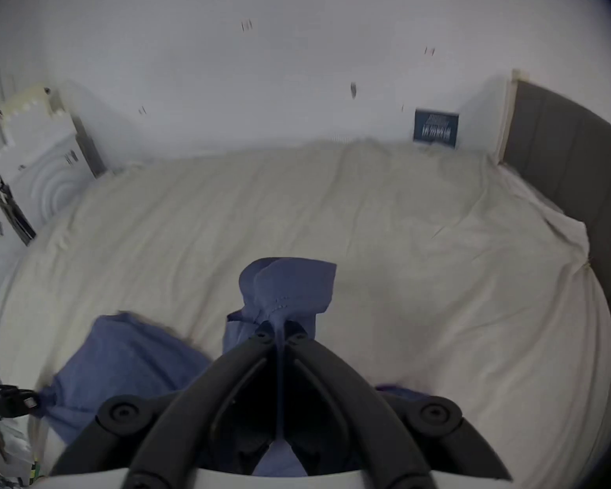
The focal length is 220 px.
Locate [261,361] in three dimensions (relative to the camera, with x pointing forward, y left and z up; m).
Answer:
(0.079, 0.016, -0.046)

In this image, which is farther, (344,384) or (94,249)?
(94,249)

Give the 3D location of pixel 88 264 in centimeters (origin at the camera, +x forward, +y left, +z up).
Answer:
(37.7, 53.8, -6.5)

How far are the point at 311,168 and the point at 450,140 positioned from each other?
0.556 meters

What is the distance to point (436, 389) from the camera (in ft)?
0.654

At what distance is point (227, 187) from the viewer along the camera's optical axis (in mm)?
575

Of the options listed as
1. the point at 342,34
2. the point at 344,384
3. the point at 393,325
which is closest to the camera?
the point at 344,384

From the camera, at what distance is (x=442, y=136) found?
66.0cm

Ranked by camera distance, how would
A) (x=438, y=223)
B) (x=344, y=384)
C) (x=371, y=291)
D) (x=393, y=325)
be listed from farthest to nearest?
(x=438, y=223), (x=371, y=291), (x=393, y=325), (x=344, y=384)

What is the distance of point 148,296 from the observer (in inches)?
12.53

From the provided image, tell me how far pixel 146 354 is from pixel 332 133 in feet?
2.710

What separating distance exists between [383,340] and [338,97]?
73.4 centimetres

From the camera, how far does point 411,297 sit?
0.292 m

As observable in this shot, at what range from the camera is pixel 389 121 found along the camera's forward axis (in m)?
0.673

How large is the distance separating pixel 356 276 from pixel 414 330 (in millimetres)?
117

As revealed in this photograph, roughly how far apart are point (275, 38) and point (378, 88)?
38.9 centimetres

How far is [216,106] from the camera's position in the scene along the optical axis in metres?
0.726

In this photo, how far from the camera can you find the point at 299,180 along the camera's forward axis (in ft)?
1.827

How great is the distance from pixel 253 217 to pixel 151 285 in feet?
0.808

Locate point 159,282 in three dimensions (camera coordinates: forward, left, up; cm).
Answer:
(34.1, 25.9, -7.3)

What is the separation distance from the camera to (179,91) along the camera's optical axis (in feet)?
2.244

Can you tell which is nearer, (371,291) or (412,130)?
(371,291)

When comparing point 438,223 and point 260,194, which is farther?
point 260,194
